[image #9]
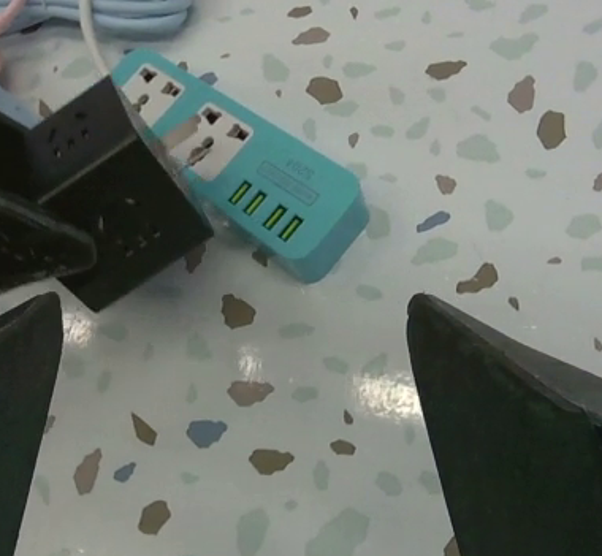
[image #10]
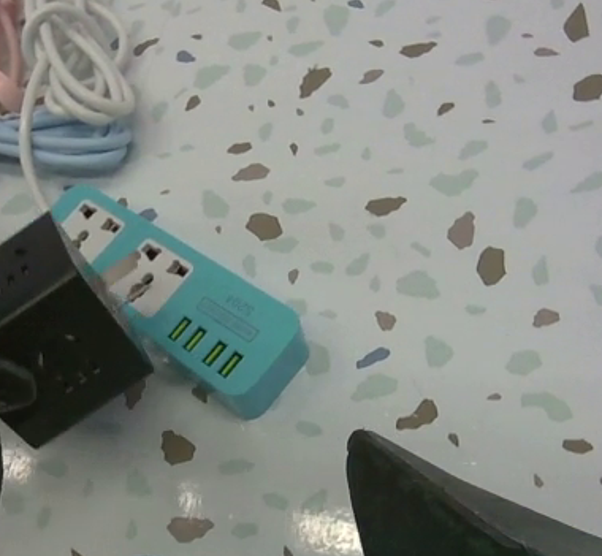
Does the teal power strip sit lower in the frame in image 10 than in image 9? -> Yes.
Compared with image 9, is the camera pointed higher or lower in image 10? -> Higher.
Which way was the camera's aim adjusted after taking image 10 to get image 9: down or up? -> Down.
